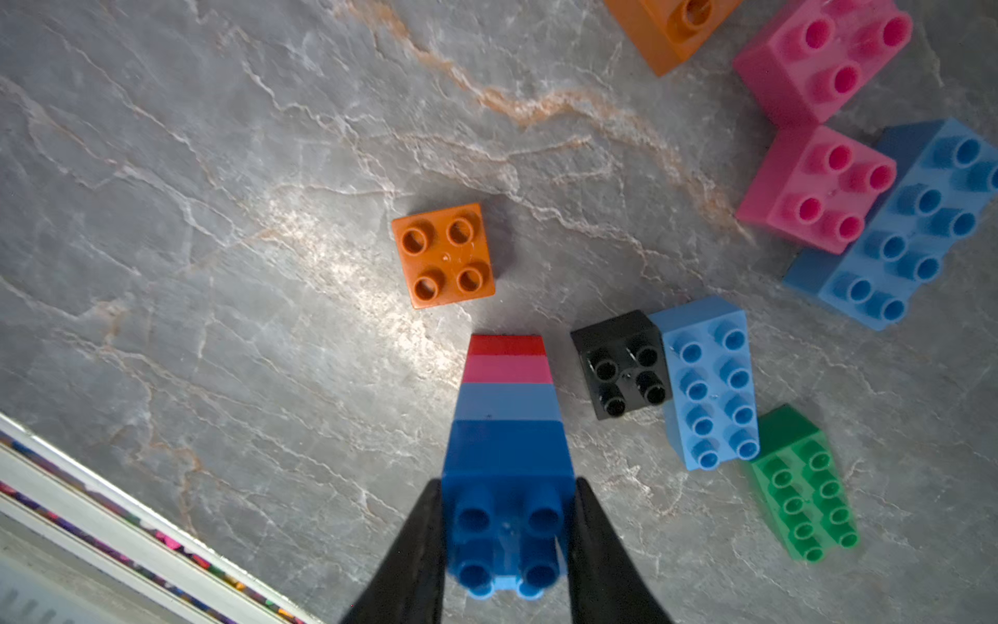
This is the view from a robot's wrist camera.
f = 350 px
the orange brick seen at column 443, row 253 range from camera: 0.123 m
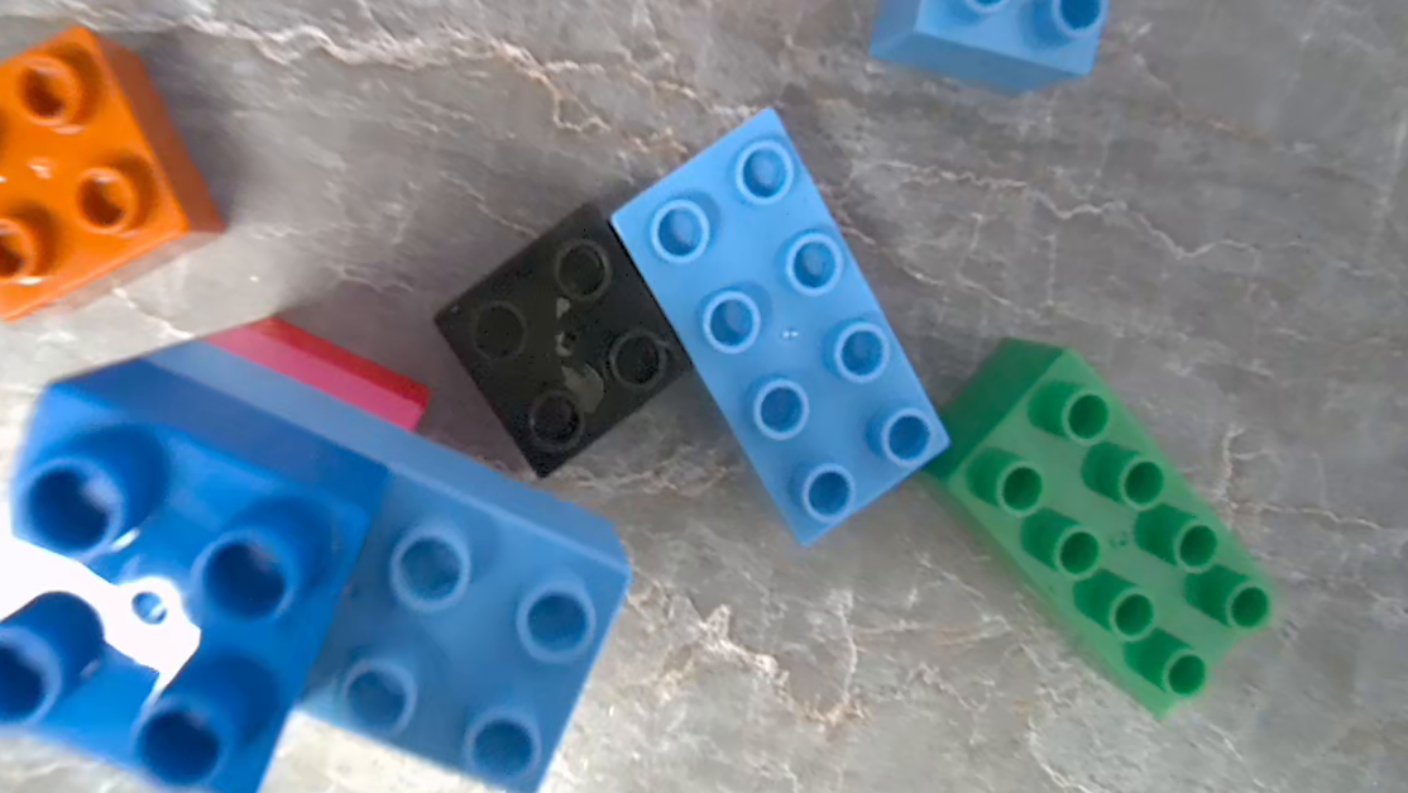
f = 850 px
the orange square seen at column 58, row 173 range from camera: 0.129 m
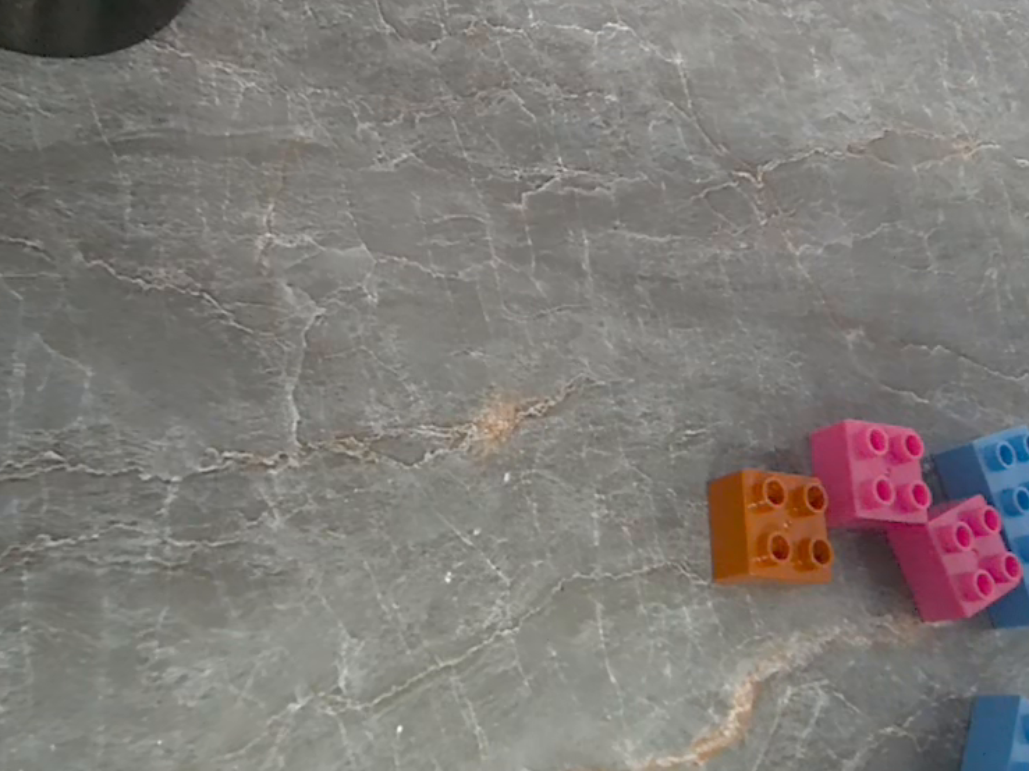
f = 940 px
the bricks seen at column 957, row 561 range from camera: 0.323 m
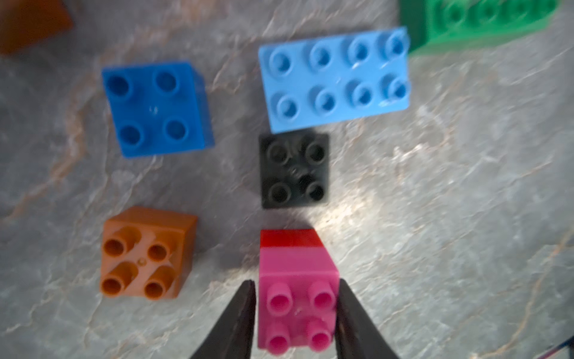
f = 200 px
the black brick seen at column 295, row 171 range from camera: 0.090 m
